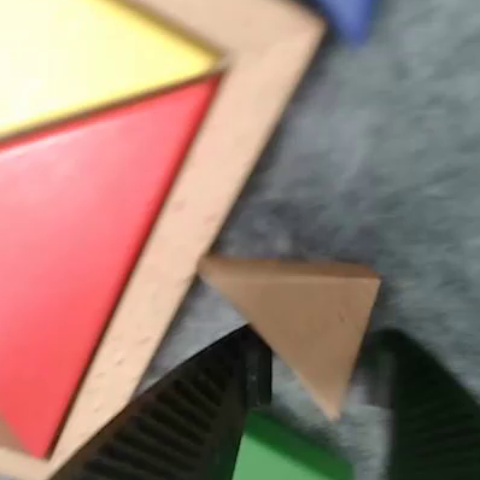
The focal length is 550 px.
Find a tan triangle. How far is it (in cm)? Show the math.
Pixel: (299, 308)
Edge pixels: (265, 342), (351, 264)
Size in pixels = √((351 - 265)² + (342 - 264)²) = 116 px
True size ≈ 2.3 cm
Depth = focal length · true size / size in pixels = 550 · 2.3 / 116 = 10.9 cm
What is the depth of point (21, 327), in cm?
11.1
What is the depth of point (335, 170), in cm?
10.2
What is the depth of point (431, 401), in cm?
9.8
